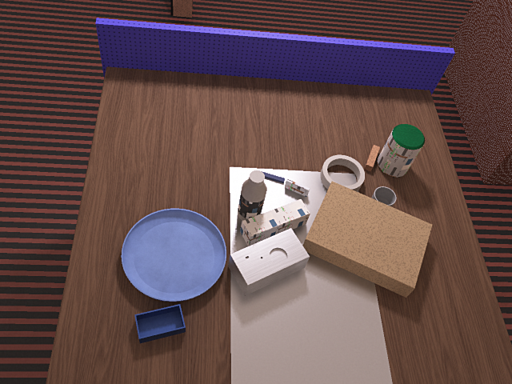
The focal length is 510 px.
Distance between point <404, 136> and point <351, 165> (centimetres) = 13cm
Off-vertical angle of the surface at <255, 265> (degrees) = 90 deg
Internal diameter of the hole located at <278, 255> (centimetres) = 4cm
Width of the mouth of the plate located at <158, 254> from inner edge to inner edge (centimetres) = 19cm
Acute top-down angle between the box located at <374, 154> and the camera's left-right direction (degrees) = 67 deg
